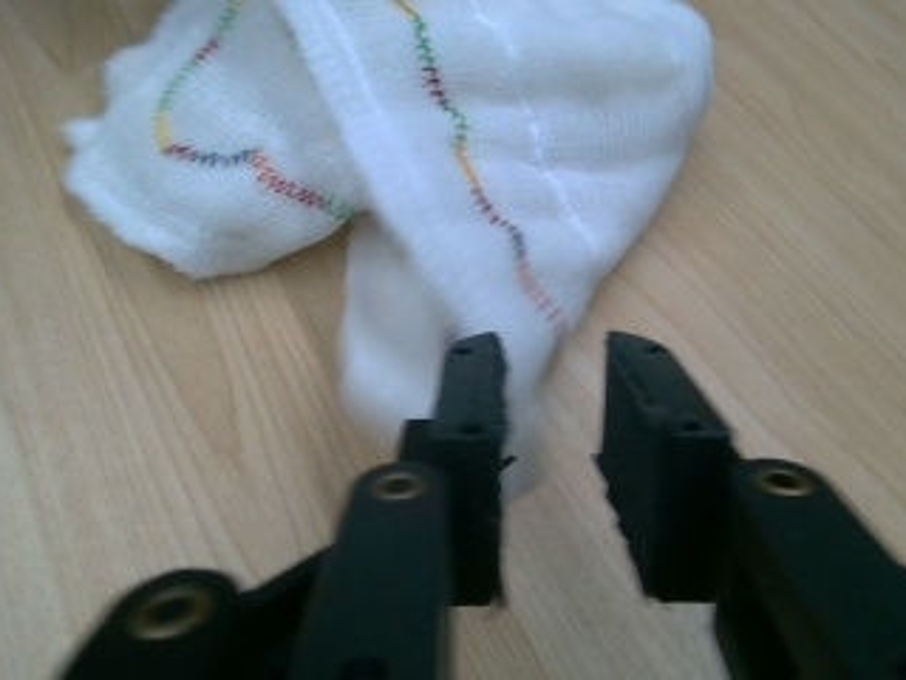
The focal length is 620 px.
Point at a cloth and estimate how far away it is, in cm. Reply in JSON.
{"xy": [474, 120], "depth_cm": 15.5}
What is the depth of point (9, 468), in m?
0.132
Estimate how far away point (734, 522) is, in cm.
6.9
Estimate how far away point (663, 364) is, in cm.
9.2
